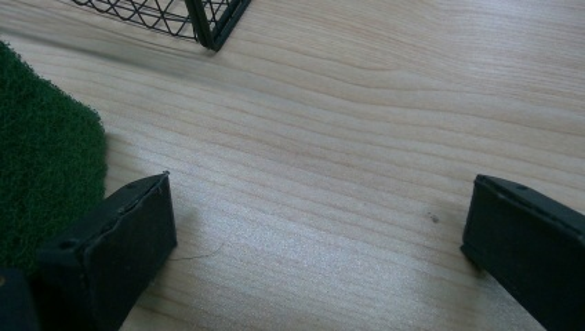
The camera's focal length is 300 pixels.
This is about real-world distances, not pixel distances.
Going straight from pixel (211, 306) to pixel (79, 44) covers thirteen centimetres.
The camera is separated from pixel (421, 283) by nine centimetres.
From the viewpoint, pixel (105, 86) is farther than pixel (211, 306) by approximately four centimetres.
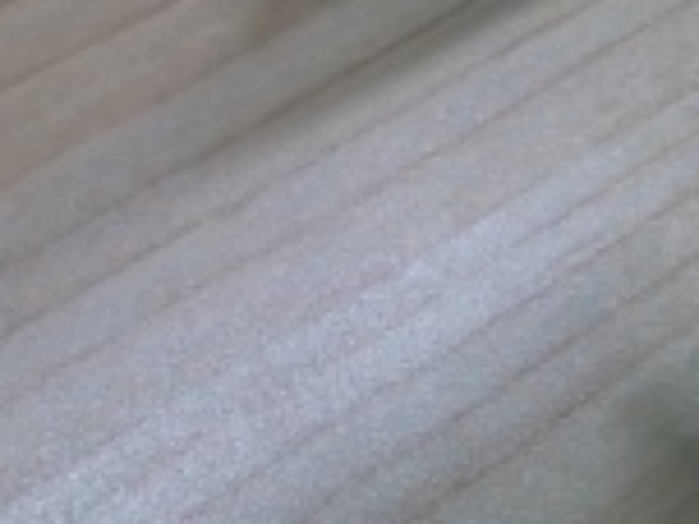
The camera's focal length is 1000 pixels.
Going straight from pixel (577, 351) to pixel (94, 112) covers six centimetres.
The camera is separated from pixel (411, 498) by ten centimetres.
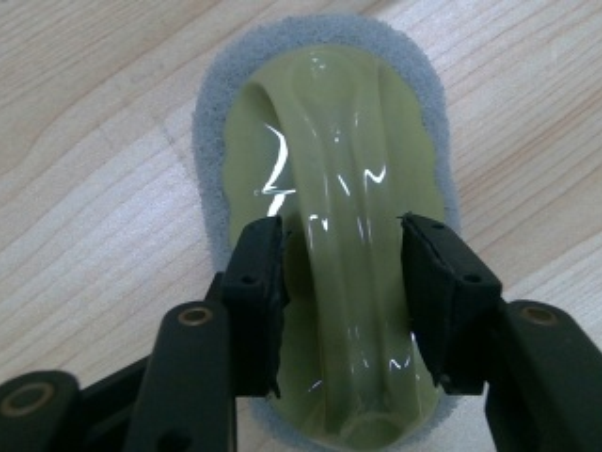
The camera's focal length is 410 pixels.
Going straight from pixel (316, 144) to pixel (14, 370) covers fourteen centimetres.
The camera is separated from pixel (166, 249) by fourteen centimetres.
